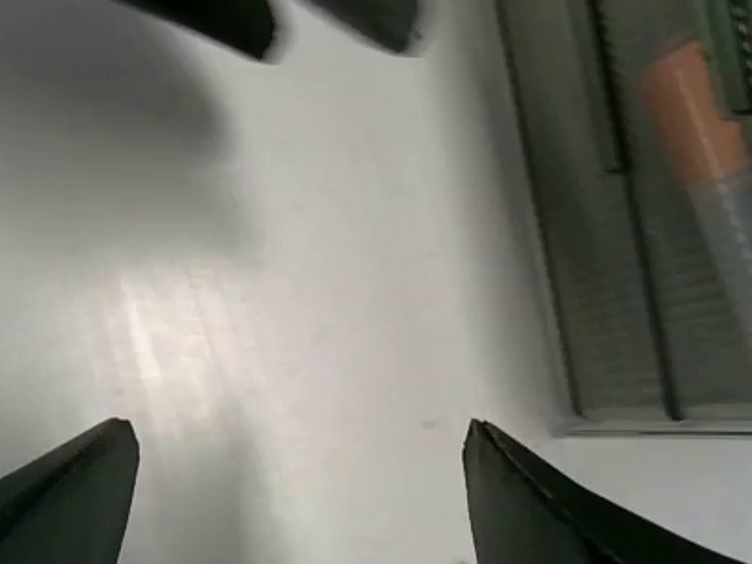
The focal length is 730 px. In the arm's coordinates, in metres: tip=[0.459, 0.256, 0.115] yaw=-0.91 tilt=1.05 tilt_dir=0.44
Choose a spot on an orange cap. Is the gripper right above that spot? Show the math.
Orange cap: at (691, 95)
Going straight down, the gripper lands at: (204, 444)
Gap right in the picture ≈ 0.124 m
Gap up in the picture ≈ 0.102 m
Picture right, in the arm's axes = (cos(yaw), sin(yaw)) = (cos(-0.91), sin(-0.91)) = (0.614, -0.790)
Picture up, in the arm's axes = (-sin(yaw), cos(yaw)) = (0.790, 0.614)
Move = gap right × picture right + gap up × picture up = 0.124 × (0.614, -0.790) + 0.102 × (0.790, 0.614) = (0.157, -0.035) m
Target = tip + move = (0.459, 0.256) + (0.157, -0.035) = (0.616, 0.221) m
Length of the move = √(0.157² + (-0.035)²) = 0.161 m
Lined up (within 0.02 m)? 0.161 ≥ 0.02, so no
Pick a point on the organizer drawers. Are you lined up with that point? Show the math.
Organizer drawers: at (667, 200)
Going straight down, the gripper lands at: (204, 444)
Gap right in the picture ≈ 0.129 m
Gap up in the picture ≈ 0.077 m
Picture right, in the arm's axes = (cos(yaw), sin(yaw)) = (cos(-0.91), sin(-0.91)) = (0.614, -0.790)
Picture up, in the arm's axes = (-sin(yaw), cos(yaw)) = (0.790, 0.614)
Move = gap right × picture right + gap up × picture up = 0.129 × (0.614, -0.790) + 0.077 × (0.790, 0.614) = (0.140, -0.055) m
Target = tip + move = (0.459, 0.256) + (0.140, -0.055) = (0.599, 0.201) m
Length of the move = √(0.140² + (-0.055)²) = 0.150 m
Lined up (within 0.02 m)? 0.150 ≥ 0.02, so no
